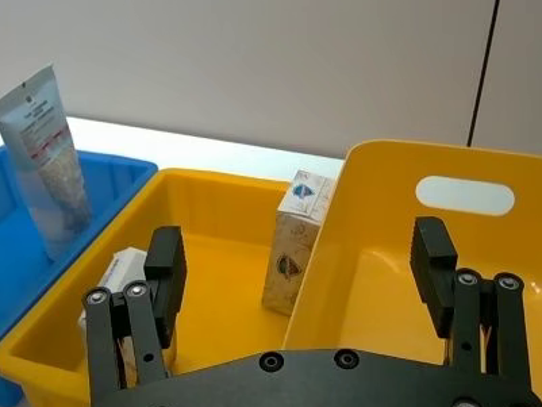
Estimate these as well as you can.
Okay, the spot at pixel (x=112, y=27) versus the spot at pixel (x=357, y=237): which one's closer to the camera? spot at pixel (x=357, y=237)
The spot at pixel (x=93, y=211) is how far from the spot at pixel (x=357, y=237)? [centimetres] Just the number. 26.9
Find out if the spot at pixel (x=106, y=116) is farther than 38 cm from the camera yes
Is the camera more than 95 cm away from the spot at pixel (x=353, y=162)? no
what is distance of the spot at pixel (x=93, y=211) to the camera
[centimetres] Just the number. 54.9
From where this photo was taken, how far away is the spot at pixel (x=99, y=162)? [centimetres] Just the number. 51.5
